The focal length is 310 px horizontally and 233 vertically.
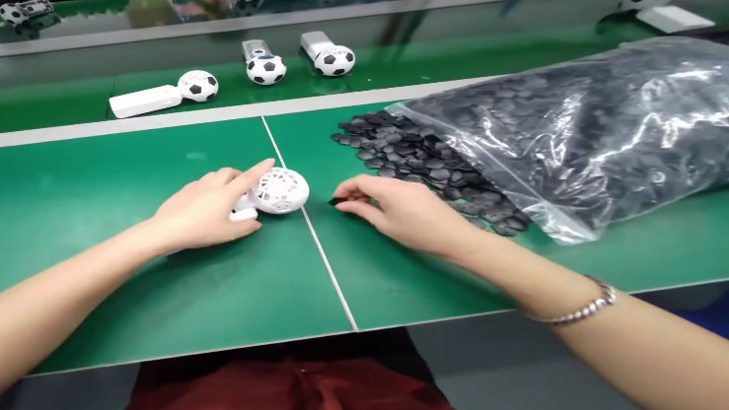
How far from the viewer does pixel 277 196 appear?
305mm

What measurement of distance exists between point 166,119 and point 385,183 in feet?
1.072

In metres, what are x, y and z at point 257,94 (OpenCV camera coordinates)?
(-0.167, -0.255, 0.498)

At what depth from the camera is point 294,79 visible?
0.540 meters

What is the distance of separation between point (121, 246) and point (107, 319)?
0.108 meters

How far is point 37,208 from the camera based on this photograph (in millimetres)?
259

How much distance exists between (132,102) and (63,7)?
30.83 inches

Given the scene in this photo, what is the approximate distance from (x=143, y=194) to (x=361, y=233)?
0.257 m

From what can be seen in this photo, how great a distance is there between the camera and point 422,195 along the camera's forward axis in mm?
315

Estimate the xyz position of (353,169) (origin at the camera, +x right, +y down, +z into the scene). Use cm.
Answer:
(-1.1, -5.9, 41.4)

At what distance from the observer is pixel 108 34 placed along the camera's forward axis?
1.122 meters

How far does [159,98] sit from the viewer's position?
37.1 centimetres

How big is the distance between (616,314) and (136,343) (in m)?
0.339

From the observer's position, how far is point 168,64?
4.895 ft

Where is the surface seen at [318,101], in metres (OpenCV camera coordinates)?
(-0.057, -0.208, 0.463)

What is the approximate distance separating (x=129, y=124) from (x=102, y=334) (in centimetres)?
35.0

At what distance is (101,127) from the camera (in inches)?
13.34

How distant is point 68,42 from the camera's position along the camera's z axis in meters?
1.009
